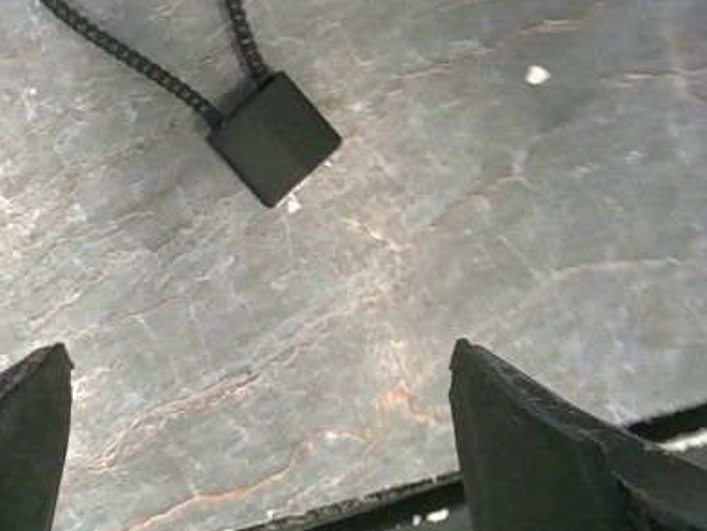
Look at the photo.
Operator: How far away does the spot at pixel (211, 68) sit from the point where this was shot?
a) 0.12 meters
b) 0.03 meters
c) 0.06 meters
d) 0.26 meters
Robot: d) 0.26 meters
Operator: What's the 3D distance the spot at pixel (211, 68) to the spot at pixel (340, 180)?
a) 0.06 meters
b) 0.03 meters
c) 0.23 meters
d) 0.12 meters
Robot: a) 0.06 meters
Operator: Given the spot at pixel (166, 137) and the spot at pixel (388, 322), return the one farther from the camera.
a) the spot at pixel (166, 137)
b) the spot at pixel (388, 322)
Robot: b) the spot at pixel (388, 322)
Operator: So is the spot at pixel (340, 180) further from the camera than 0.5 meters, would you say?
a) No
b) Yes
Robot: a) No
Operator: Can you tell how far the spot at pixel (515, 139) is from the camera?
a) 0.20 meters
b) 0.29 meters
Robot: b) 0.29 meters
